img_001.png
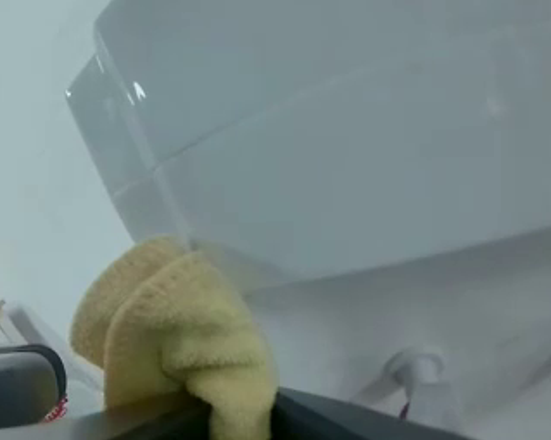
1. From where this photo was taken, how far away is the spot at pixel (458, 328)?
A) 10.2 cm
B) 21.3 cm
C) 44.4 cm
A
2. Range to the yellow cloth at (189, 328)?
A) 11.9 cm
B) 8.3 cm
B
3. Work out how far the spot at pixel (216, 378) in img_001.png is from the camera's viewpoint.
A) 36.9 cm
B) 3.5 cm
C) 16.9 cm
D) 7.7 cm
D
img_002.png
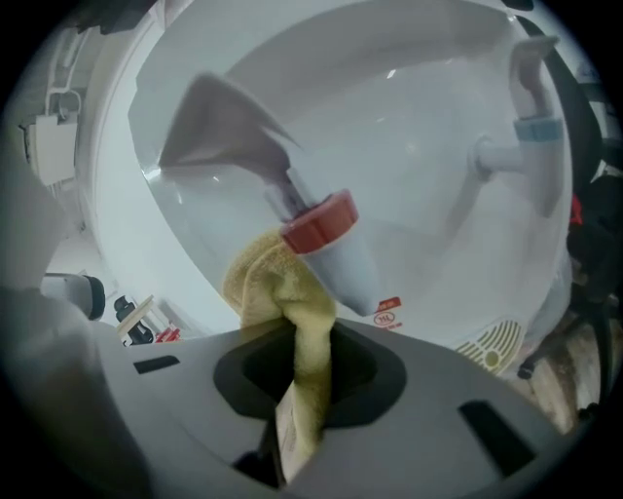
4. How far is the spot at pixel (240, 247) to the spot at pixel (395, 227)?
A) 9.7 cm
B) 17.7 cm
A
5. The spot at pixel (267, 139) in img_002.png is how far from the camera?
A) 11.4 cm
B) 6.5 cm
B
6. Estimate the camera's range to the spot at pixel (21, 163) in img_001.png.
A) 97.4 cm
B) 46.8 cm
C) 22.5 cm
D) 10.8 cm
B
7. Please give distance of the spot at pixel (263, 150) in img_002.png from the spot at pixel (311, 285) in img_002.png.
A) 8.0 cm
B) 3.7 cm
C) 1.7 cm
A
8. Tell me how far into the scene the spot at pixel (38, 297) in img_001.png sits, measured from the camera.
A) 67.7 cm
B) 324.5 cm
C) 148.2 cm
A
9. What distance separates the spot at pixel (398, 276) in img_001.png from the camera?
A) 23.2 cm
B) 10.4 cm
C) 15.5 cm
B
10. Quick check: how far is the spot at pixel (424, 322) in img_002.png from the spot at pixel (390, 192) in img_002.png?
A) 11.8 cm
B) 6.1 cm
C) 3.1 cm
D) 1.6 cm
A
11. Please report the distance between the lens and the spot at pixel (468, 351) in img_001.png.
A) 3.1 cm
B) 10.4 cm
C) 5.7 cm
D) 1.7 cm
B
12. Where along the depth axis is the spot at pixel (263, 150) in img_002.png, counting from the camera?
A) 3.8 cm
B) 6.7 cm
B
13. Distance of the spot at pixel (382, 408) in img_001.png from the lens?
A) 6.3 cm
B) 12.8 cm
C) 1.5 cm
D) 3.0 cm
B
